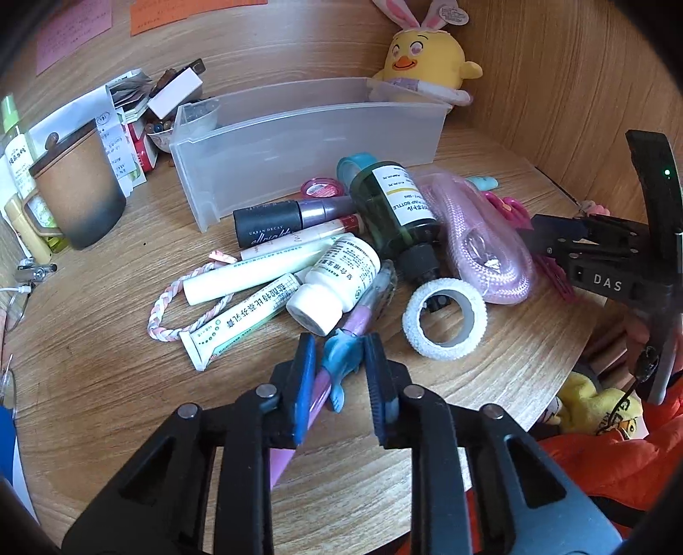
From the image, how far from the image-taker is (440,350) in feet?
0.35

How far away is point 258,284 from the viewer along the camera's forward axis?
143 millimetres

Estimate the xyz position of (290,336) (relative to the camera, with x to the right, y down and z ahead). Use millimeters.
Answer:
(-27, 32, 135)

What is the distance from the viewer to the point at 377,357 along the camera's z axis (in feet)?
0.30

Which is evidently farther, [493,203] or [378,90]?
[378,90]

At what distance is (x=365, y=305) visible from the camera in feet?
0.42

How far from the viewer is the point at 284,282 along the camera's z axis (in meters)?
0.14

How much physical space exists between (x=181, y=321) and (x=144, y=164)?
0.24 meters

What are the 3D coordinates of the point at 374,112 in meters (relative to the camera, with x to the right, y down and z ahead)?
(0.027, -0.135, 0.186)

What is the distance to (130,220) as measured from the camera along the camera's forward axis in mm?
201

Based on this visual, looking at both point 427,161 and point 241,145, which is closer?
point 241,145

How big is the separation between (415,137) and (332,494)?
284 mm

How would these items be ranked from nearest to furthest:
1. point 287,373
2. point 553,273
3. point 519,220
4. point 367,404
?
point 287,373 < point 367,404 < point 553,273 < point 519,220

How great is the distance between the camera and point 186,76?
212mm

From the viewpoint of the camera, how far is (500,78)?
0.28m

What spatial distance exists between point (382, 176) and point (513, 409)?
15.3 cm

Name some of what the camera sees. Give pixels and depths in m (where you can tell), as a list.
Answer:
- green bottle (393,205): 0.140 m
- white pill bottle (337,282): 0.122 m
- brown mug (81,188)
- blue dolphin grip (342,363): 0.104 m
- clear plastic bin (307,141)
- white tape roll (444,318): 0.143 m

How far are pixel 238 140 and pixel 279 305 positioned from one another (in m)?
0.12
